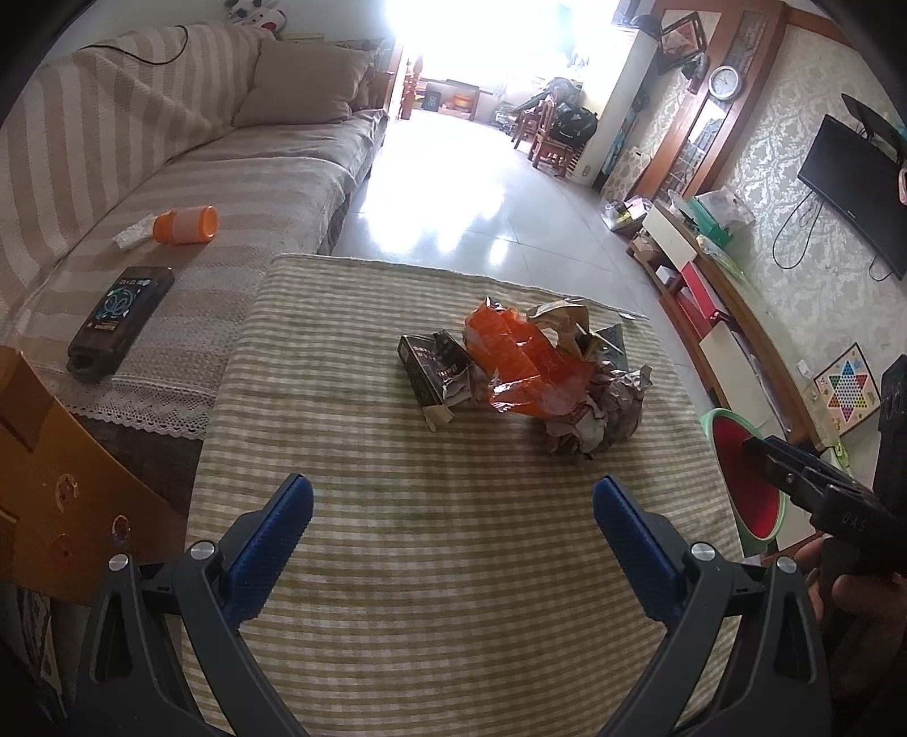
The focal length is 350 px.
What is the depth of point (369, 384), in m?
0.284
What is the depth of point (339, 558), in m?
0.197
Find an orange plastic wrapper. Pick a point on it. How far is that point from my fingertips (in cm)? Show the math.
Where the fingertips would meet: at (453, 473), depth ≈ 13.1 cm
Orange plastic wrapper: at (537, 380), depth ≈ 23.2 cm
Ahead = object depth - fingertip depth = 23.2 - 13.1 = 10.1 cm
Right of the fingertips ≈ 5.6 cm
Down from the fingertips ≈ -3.6 cm
Distance = sqrt(ahead^2 + right^2 + down^2) = sqrt(10.1^2 + 5.6^2 + (-3.6)^2) = 12.1 cm
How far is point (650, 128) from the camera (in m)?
1.902
